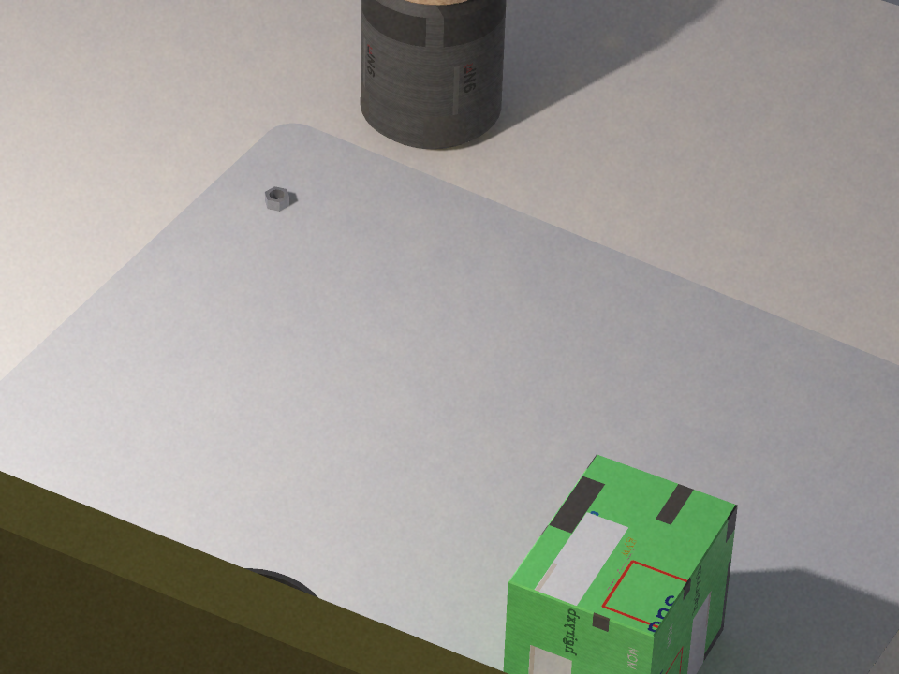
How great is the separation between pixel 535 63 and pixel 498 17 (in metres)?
0.111

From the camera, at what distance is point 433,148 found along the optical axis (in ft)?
6.394

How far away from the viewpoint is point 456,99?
192.5cm

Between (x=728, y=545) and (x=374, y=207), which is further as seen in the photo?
(x=374, y=207)

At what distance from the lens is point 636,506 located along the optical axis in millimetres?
1608

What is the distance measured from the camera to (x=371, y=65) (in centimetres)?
192.9

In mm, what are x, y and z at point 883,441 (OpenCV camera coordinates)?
(231, 55, 1776)

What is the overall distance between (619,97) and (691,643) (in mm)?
477

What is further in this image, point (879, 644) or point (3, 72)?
point (3, 72)

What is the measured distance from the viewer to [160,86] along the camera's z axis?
1.991m

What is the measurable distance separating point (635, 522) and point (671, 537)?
0.020 m

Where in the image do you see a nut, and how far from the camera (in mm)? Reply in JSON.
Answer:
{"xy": [274, 202], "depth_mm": 1902}

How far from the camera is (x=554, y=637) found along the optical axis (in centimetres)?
157.7

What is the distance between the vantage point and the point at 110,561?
3.172 ft

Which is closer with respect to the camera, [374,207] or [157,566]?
[157,566]

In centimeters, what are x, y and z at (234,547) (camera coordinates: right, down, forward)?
(-11.0, 10.7, 170.5)

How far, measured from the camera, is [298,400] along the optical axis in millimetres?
1788

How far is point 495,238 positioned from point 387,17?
140mm
